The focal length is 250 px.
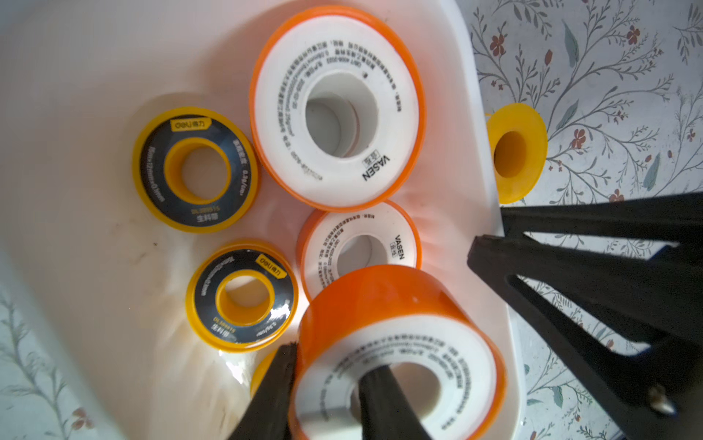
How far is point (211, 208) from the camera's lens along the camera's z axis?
0.12m

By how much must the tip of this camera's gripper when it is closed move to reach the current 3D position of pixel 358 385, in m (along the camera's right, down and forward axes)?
(0.007, -0.004, -0.022)

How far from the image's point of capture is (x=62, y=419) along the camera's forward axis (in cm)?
13.3

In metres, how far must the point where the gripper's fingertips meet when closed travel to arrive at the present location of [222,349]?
0.06

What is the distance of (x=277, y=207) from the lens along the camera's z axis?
139 millimetres

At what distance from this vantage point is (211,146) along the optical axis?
0.11 m

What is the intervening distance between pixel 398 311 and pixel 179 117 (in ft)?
0.37

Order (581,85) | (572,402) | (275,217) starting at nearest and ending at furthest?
1. (275,217)
2. (581,85)
3. (572,402)

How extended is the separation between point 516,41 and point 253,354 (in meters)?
0.26

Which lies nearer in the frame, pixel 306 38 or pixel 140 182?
pixel 306 38

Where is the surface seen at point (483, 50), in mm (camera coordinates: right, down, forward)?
(99, -104, 163)

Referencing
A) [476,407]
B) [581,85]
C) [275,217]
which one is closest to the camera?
[476,407]

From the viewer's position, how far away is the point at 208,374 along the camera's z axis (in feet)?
0.44

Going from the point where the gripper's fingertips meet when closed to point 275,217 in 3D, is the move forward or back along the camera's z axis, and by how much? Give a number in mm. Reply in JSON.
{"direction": "forward", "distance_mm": 45}

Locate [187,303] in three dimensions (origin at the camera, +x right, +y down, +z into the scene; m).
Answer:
(-0.072, 0.039, 0.121)

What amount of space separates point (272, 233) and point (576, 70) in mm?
247

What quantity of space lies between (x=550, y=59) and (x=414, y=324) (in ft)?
0.71

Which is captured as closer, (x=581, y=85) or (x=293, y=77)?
(x=293, y=77)

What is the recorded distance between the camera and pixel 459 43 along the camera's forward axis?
0.09 m

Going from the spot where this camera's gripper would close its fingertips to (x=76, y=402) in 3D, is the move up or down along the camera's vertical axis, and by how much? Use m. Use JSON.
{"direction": "down", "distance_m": 0.044}

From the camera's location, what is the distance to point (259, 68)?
0.281 ft

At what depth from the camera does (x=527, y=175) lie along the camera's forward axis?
0.16m

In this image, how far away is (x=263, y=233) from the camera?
139mm

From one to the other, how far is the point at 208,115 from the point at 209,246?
2.45 inches

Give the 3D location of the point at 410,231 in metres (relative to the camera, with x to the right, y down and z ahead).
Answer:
(0.041, 0.007, 0.132)

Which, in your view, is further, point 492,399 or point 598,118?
point 598,118

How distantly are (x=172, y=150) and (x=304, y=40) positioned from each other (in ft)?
0.24
